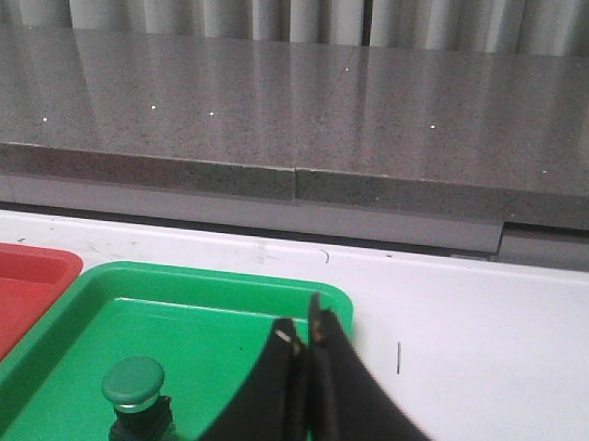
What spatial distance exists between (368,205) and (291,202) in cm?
8.6

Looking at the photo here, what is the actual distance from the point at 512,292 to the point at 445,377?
0.487 ft

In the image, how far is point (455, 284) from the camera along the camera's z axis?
0.550 metres

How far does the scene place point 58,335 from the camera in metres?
0.451

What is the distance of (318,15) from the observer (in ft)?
3.580

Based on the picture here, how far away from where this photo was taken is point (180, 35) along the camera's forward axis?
3.748 ft

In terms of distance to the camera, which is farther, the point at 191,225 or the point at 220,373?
the point at 191,225

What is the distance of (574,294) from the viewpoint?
53.9 cm

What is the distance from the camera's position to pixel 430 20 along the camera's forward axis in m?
1.062

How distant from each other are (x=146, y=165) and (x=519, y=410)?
17.26 inches

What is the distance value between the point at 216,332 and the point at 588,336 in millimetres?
335

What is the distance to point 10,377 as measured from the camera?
39.8 cm

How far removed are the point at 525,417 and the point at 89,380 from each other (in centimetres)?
33.9

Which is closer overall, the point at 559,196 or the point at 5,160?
the point at 559,196

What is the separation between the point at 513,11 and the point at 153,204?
0.816 m

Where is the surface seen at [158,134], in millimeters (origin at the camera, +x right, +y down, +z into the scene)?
(-165, -104, 649)

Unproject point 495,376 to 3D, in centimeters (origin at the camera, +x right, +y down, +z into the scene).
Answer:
(16.5, 12.8, 44.4)

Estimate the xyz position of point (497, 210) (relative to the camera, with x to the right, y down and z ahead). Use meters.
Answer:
(0.209, -0.010, 0.551)

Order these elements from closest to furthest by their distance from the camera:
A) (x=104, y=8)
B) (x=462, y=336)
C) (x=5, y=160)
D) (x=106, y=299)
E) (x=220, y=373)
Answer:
(x=220, y=373)
(x=462, y=336)
(x=106, y=299)
(x=5, y=160)
(x=104, y=8)

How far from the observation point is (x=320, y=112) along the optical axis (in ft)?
2.389

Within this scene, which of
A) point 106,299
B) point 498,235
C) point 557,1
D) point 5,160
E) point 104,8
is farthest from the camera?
point 104,8

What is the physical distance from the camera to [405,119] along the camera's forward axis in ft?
2.325

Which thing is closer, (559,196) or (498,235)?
(559,196)
